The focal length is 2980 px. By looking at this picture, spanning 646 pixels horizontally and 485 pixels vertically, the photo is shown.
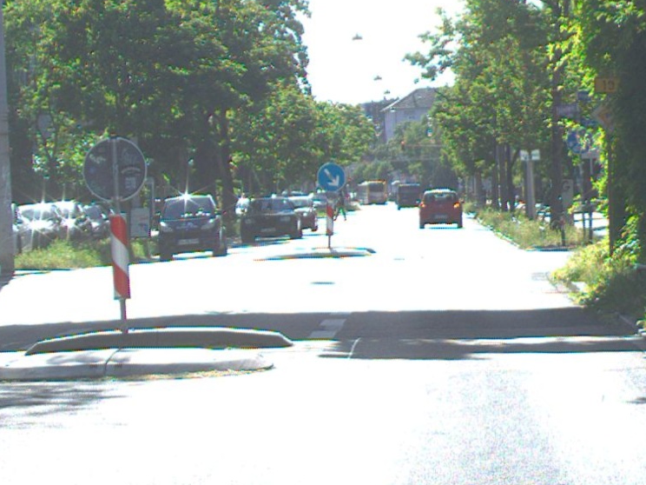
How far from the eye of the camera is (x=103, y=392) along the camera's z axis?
22.1 m

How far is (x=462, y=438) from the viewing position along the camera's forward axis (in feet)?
58.1

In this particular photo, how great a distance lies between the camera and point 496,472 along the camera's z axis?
15.6 metres

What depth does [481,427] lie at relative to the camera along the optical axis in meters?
18.3

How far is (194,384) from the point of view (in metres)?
23.0

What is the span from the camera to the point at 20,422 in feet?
64.0
